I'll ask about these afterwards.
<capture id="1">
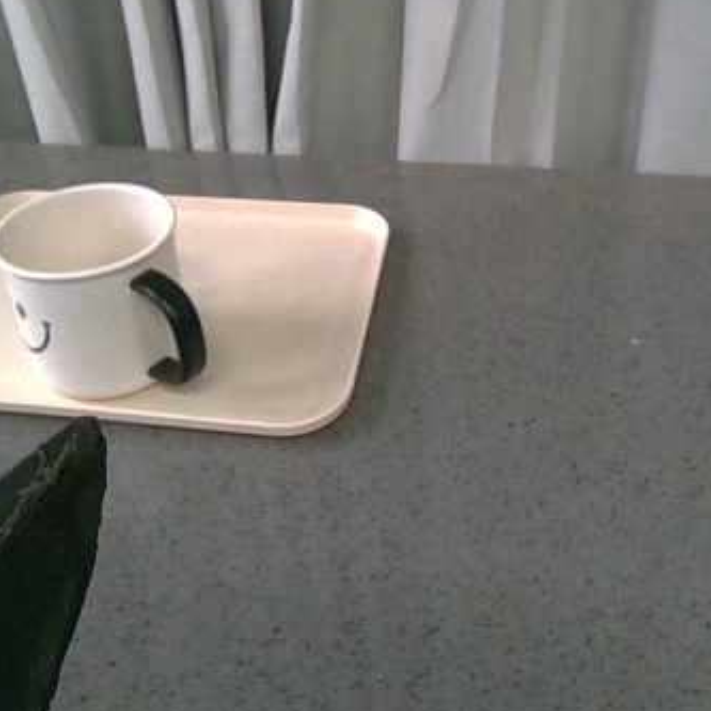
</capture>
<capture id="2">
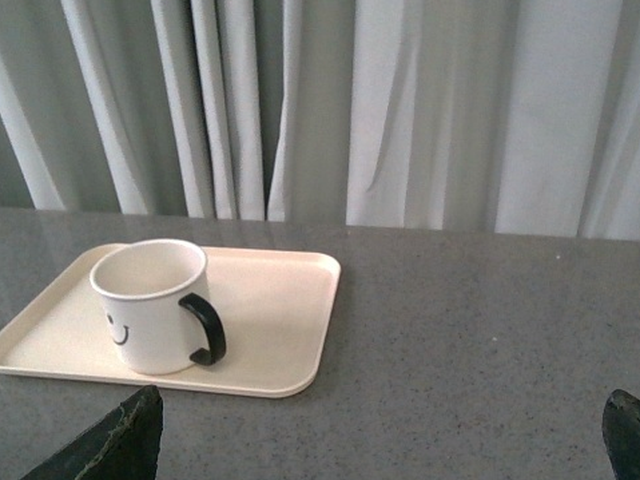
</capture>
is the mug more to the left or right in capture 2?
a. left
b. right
a.
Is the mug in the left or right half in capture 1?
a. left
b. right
a.
